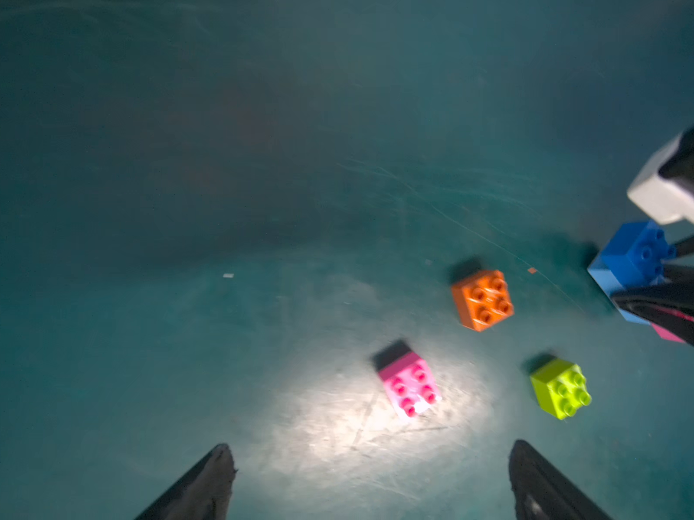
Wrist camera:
Operator: Teleop check — nudging the hand 200 millimetres forward, would it still be short of the orange brick at (481, 293)? Write 1 for yes and 0 for no.
Robot: 0
Operator: How far left/right must the TCP travel to sit in line with the lime green brick at (559, 381)? Give it in millimetres. Roughly is fine.
Robot: 146 millimetres right
Operator: Hey, is the hand aimed at the orange brick at (481, 293) to within about 50 millimetres? Write 1 for yes and 0 for no.
Robot: 0
Operator: Forward gap along the gripper's axis between gripper tips and the lime green brick at (559, 381)? Give it in millimetres. Roughly is fine.
Robot: 104 millimetres
